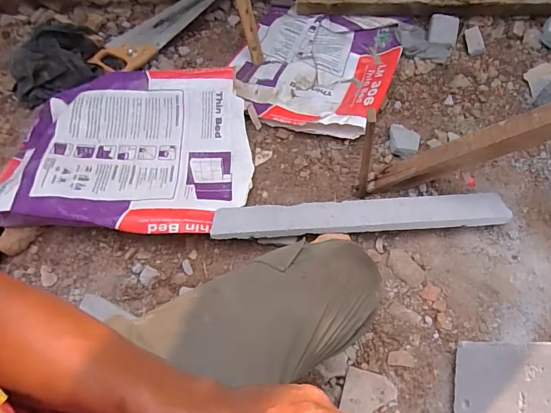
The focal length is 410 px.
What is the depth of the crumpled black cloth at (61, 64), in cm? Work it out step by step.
Opposite edges: (13, 89), (101, 45)
Actual span ≈ 25.1 cm
Span in the image = √((101 - 13)² + (89 - 45)²) = 98 px
Depth = focal length · actual span / span in the image = 410 · 25.1 / 98 = 105.0 cm
